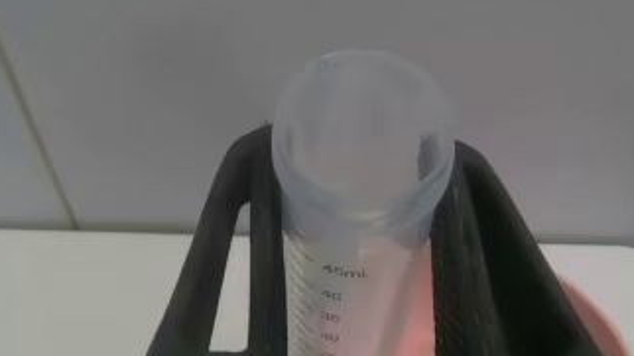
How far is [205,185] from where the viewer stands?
38.8cm

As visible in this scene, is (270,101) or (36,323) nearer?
(270,101)

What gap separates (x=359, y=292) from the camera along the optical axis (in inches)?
4.68

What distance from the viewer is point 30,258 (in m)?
0.403

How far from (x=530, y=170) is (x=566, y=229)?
2.50 inches

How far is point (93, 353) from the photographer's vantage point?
359 millimetres

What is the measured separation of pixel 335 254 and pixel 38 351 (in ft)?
1.010

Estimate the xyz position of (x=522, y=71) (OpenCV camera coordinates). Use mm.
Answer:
(102, -53, 320)

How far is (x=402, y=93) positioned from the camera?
11.5 cm

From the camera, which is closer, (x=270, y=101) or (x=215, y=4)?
(x=215, y=4)

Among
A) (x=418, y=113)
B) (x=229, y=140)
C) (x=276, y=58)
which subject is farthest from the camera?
(x=229, y=140)

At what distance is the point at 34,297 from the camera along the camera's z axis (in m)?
0.383

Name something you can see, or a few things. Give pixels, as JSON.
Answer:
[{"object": "clear graduated test tube", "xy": [355, 115]}]

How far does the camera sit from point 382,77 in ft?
0.378

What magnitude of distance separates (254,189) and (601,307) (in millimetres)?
336

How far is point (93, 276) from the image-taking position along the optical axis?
0.394 metres

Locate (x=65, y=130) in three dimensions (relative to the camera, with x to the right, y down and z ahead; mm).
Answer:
(-142, -27, 358)

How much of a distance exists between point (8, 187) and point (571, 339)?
0.387 meters
